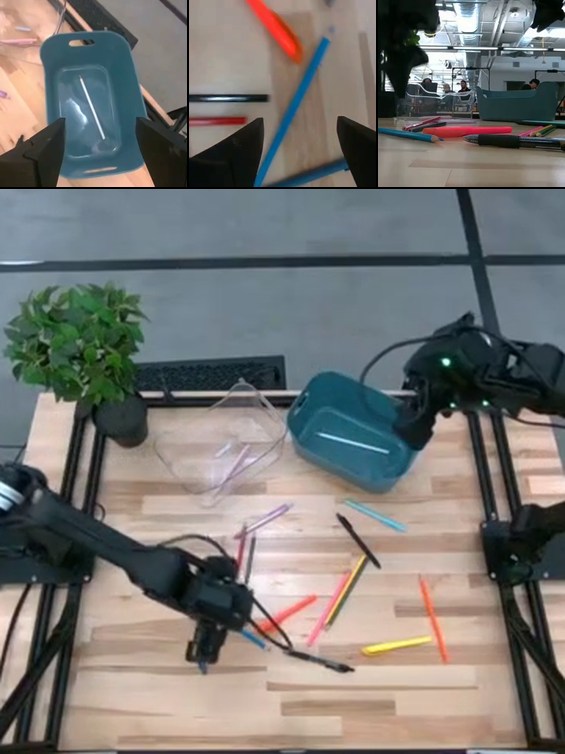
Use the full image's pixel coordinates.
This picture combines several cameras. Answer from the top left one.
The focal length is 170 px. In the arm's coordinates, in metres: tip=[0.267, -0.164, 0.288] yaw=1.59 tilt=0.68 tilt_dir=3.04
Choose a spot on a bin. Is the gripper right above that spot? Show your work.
Bin: at (131, 98)
Going straight down, the gripper lands at: (76, 142)
Gap right in the image ~ 0.111 m
Gap up in the image ~ 0.088 m
Image right, in the arm's axes = (cos(yaw), sin(yaw)) = (cos(1.59), sin(1.59)) = (-0.019, 1.000)
Image up, in the arm's axes = (-sin(yaw), cos(yaw)) = (-1.000, -0.019)
Move = gap right * image right + gap up * image up = 0.111 * (-0.019, 1.000) + 0.088 * (-1.000, -0.019) = (-0.090, 0.109) m
Goal = tip + move = (0.267, -0.164) + (-0.090, 0.109) = (0.177, -0.055) m
Length of the move = sqrt((-0.090)**2 + 0.109**2) = 0.141 m
Lined up (within 0.02 m)? 0.141 >= 0.02, so no
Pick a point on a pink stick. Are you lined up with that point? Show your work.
Pink stick: at (14, 40)
Going straight down, the gripper lands at: (76, 142)
Gap right in the image ~ -0.177 m
Gap up in the image ~ 0.269 m
Image right, in the arm's axes = (cos(yaw), sin(yaw)) = (cos(1.59), sin(1.59)) = (-0.019, 1.000)
Image up, in the arm's axes = (-sin(yaw), cos(yaw)) = (-1.000, -0.019)
Move = gap right * image right + gap up * image up = -0.177 * (-0.019, 1.000) + 0.269 * (-1.000, -0.019) = (-0.266, -0.182) m
Goal = tip + move = (0.267, -0.164) + (-0.266, -0.182) = (0.001, -0.346) m
Length of the move = sqrt((-0.266)**2 + (-0.182)**2) = 0.322 m
Lined up (within 0.02 m)? 0.322 >= 0.02, so no
